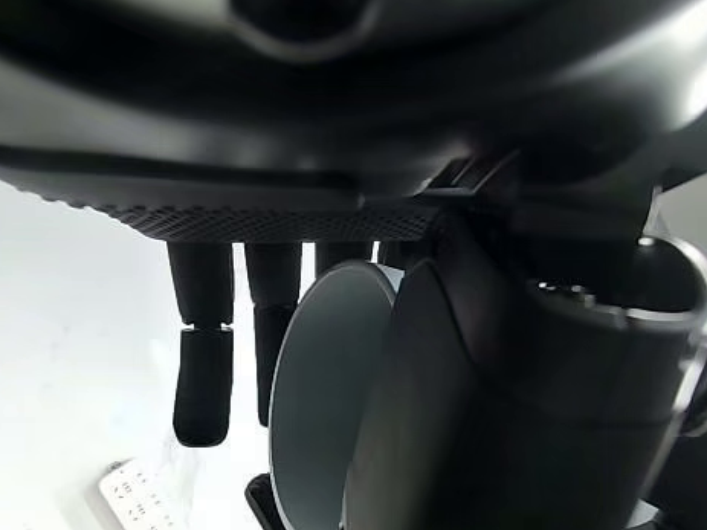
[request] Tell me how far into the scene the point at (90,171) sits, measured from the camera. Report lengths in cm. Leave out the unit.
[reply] 5.9
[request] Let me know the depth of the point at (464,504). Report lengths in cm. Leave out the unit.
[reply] 5.5
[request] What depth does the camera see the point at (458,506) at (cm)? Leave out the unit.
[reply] 5.6
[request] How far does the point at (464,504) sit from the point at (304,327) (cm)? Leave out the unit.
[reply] 8.8
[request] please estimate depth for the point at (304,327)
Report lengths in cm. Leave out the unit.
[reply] 13.8
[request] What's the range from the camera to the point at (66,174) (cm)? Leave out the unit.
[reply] 5.9
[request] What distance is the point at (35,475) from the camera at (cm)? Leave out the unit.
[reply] 58.2
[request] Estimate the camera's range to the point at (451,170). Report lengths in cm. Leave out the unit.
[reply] 6.0
